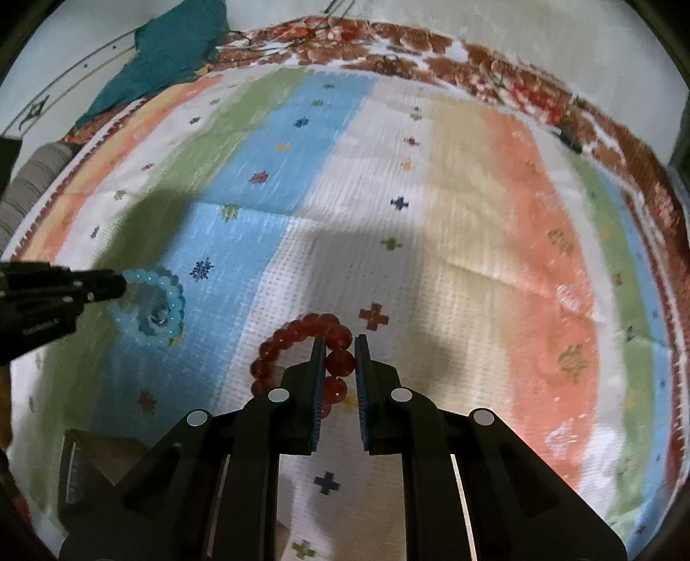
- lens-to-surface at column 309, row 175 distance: 24.5 centimeters
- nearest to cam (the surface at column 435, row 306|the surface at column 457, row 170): the surface at column 435, row 306
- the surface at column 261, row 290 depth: 18.5 centimeters
